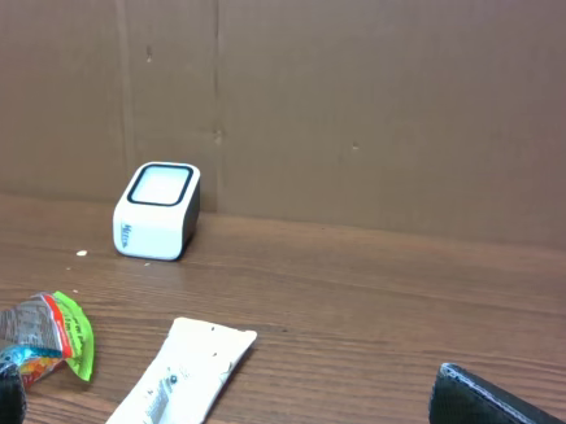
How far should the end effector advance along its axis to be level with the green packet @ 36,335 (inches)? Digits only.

7.7

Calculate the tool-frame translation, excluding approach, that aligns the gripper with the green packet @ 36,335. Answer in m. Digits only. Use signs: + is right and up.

[-0.150, -0.141]

